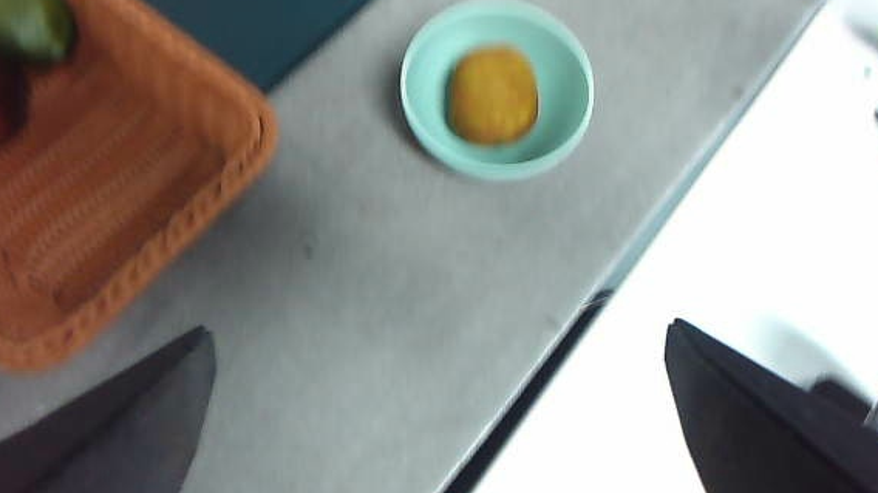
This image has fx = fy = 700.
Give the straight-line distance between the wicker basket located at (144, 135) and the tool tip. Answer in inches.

15.3 in

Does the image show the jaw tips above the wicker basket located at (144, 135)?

no

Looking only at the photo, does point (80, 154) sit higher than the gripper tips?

yes

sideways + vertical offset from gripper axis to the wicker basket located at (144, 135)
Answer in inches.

left: 7.6 in and down: 2.6 in

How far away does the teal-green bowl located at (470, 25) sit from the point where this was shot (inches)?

18.3 in

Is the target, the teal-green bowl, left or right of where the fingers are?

right

